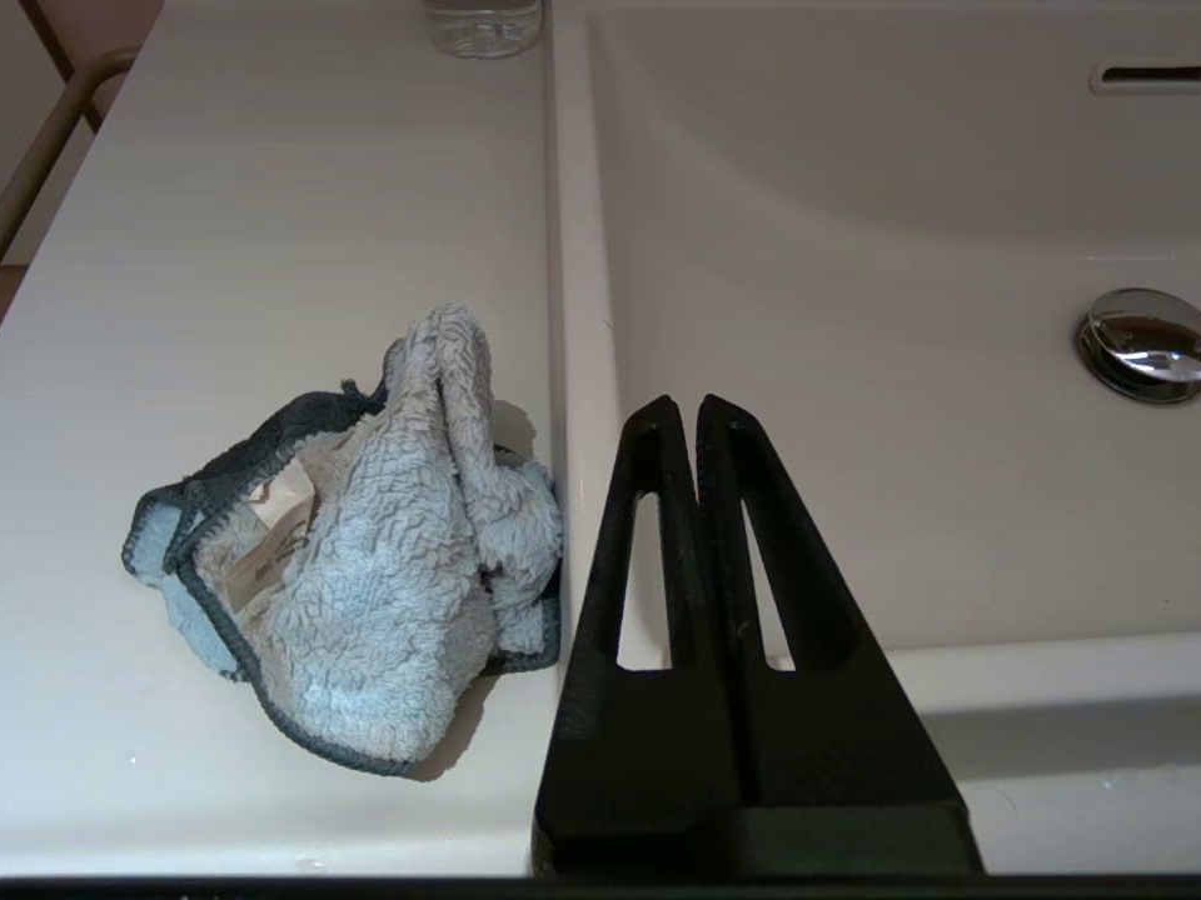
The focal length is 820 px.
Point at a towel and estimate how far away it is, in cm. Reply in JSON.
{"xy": [365, 551], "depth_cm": 19.8}
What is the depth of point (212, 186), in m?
0.386
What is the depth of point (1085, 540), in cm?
32.2
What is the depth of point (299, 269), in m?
0.356
